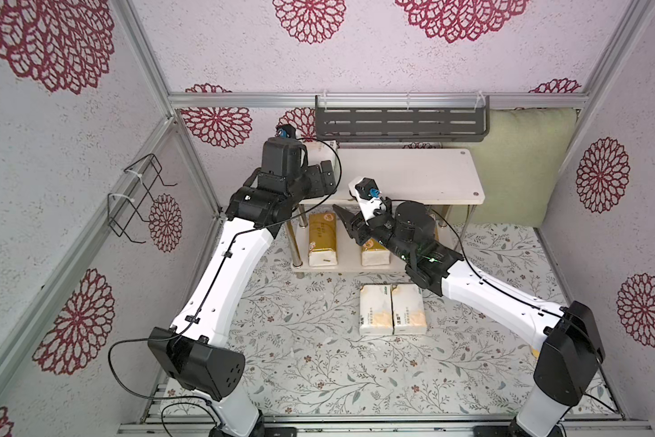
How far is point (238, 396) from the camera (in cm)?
57.7
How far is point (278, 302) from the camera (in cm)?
99.6
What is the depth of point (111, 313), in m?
0.76
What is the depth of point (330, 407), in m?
0.81
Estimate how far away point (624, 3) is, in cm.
79.8
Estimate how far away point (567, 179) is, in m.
1.08
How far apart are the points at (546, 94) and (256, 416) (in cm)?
112.3
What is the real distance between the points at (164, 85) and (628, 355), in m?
1.41
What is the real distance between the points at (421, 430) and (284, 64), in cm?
98.9
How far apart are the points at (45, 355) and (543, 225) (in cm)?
138.3
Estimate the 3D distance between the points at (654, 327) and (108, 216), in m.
1.24
